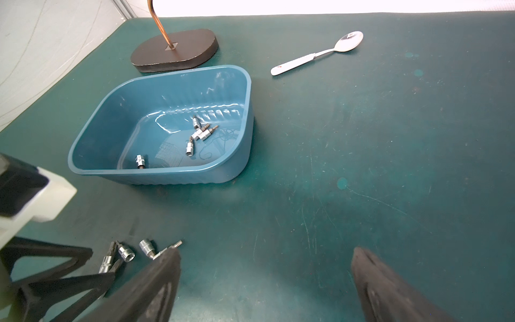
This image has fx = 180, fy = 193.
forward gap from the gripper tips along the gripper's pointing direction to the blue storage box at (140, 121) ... 27.0 cm
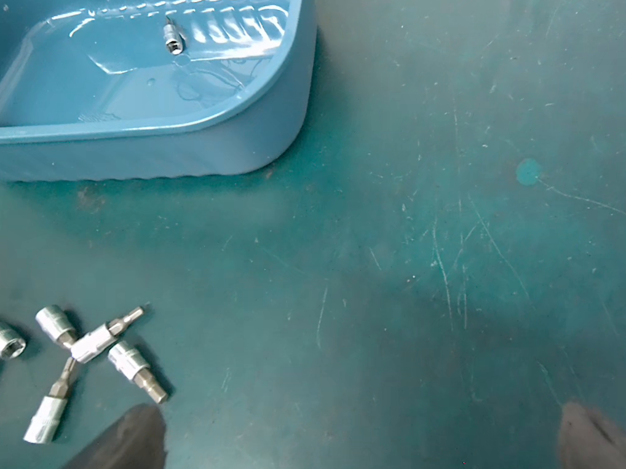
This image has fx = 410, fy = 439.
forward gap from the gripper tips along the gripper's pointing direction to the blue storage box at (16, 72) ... 24.4 cm
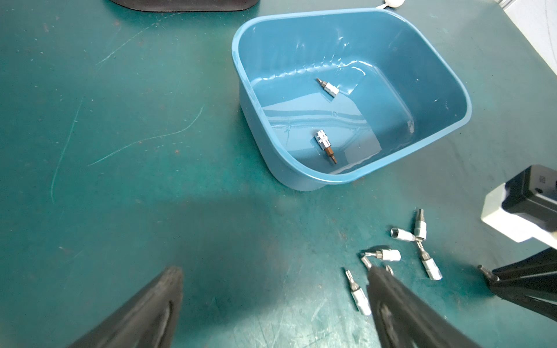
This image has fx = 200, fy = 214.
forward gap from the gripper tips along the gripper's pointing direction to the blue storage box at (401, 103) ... 21.7 cm
